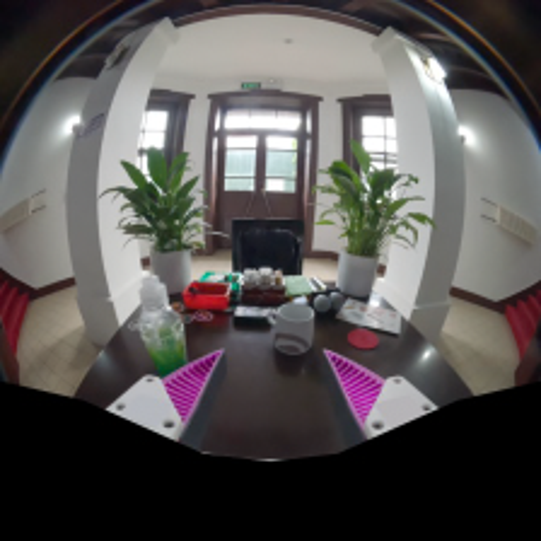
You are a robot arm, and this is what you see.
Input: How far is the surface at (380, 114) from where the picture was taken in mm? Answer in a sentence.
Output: The surface at (380, 114) is at a depth of 2471 millimeters.
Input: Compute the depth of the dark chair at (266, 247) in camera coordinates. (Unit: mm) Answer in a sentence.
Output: In this image, the depth of the dark chair at (266, 247) is roughly 1153 millimeters.
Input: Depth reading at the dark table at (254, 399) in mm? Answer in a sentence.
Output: The dark table at (254, 399) is at a depth of 332 millimeters.
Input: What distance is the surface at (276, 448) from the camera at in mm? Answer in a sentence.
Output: In camera coordinates, the surface at (276, 448) has a depth of 233 millimeters.
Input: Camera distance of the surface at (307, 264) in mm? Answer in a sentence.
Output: The surface at (307, 264) has a depth from the camera of 3439 millimeters.
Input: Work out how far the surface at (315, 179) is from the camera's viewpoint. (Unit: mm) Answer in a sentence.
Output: The distance from the camera to the surface at (315, 179) is 3323 millimeters.
